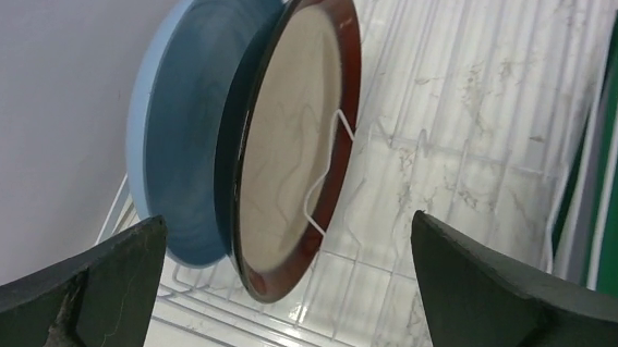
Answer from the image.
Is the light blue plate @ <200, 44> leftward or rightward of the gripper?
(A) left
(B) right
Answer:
(A) left
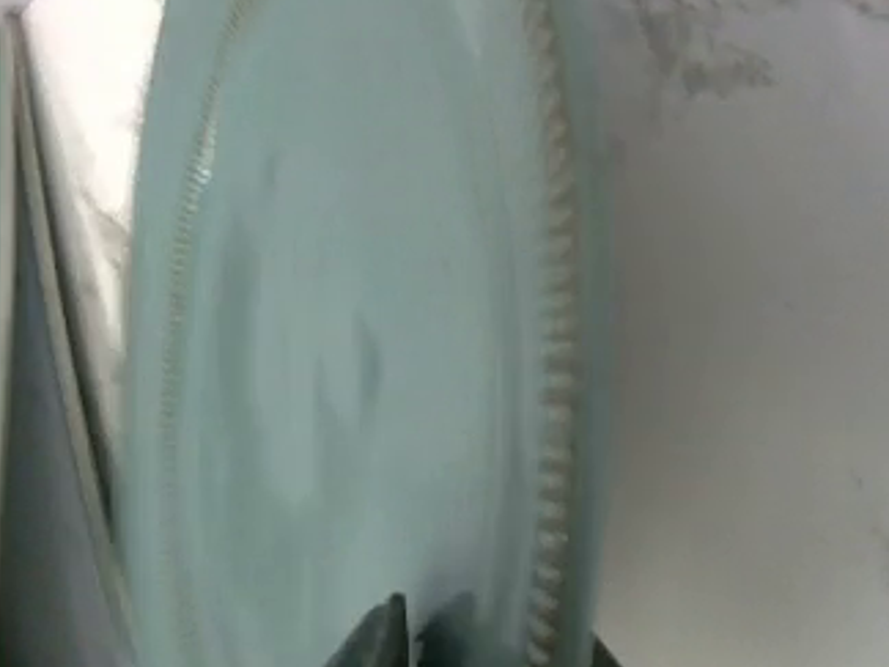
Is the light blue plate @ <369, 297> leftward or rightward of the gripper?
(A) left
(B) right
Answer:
(A) left
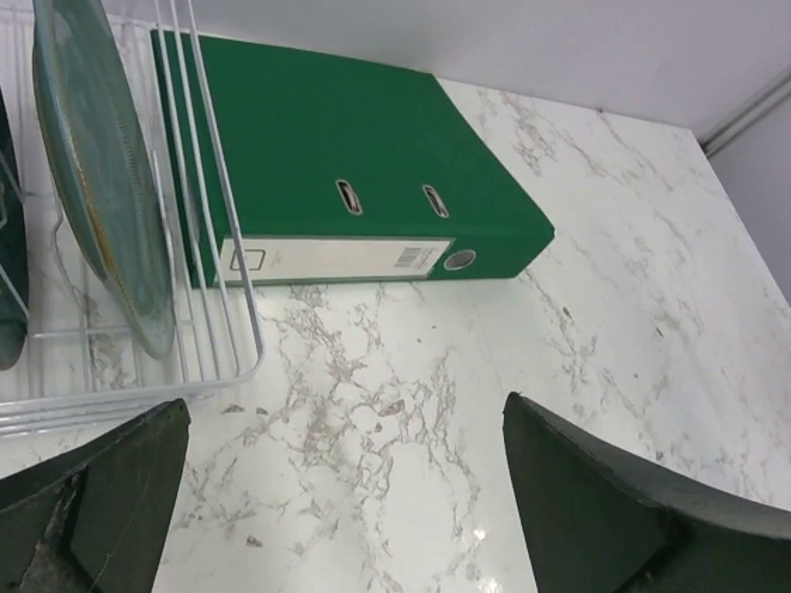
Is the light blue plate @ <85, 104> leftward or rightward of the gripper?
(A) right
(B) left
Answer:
(B) left
